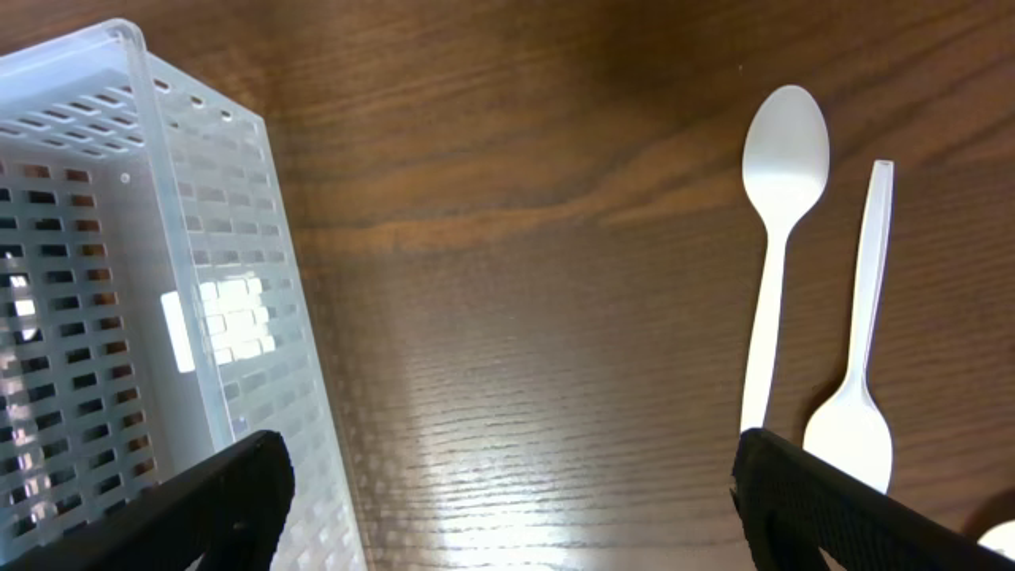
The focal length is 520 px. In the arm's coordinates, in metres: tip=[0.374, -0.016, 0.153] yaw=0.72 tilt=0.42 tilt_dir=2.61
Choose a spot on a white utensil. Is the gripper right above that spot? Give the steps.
White utensil: pixel (847, 436)
Spot straight below the gripper: (551, 344)
Offset right in the picture ≈ 0.135 m
Offset up in the picture ≈ -0.039 m
Picture right, in the arm's axes = (cos(yaw), sin(yaw)) = (cos(0.72), sin(0.72)) = (0.752, 0.659)
Picture up, in the arm's axes = (-sin(yaw), cos(yaw)) = (-0.659, 0.752)
Move = offset right * picture right + offset up * picture up = 0.135 * (0.752, 0.659) + (-0.039) * (-0.659, 0.752) = (0.127, 0.060) m
New position = tip + move = (0.374, -0.016) + (0.127, 0.060) = (0.501, 0.044) m
Distance to move = sqrt(0.127^2 + 0.060^2) = 0.140 m
Lined up (within 0.02 m)? 0.140 >= 0.02, so no
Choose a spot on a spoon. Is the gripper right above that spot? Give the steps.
Spoon: pixel (787, 135)
Spot straight below the gripper: (551, 344)
Offset right in the picture ≈ 0.106 m
Offset up in the picture ≈ 0.098 m
Picture right, in the arm's axes = (cos(yaw), sin(yaw)) = (cos(0.72), sin(0.72)) = (0.752, 0.659)
Picture up, in the arm's axes = (-sin(yaw), cos(yaw)) = (-0.659, 0.752)
Move = offset right * picture right + offset up * picture up = 0.106 * (0.752, 0.659) + 0.098 * (-0.659, 0.752) = (0.015, 0.144) m
New position = tip + move = (0.374, -0.016) + (0.015, 0.144) = (0.389, 0.128) m
Distance to move = sqrt(0.015^2 + 0.144^2) = 0.145 m
Lined up (within 0.02 m)? 0.145 >= 0.02, so no
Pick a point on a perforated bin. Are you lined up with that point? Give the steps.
Perforated bin: pixel (160, 364)
Spot straight below the gripper: (551, 344)
Offset right in the picture ≈ -0.219 m
Offset up in the picture ≈ -0.016 m
Picture right, in the arm's axes = (cos(yaw), sin(yaw)) = (cos(0.72), sin(0.72)) = (0.752, 0.659)
Picture up, in the arm's axes = (-sin(yaw), cos(yaw)) = (-0.659, 0.752)
Move = offset right * picture right + offset up * picture up = -0.219 * (0.752, 0.659) + (-0.016) * (-0.659, 0.752) = (-0.154, -0.156) m
New position = tip + move = (0.374, -0.016) + (-0.154, -0.156) = (0.220, -0.172) m
Distance to move = sqrt((-0.154)^2 + (-0.156)^2) = 0.219 m
Lined up (within 0.02 m)? 0.219 >= 0.02, so no
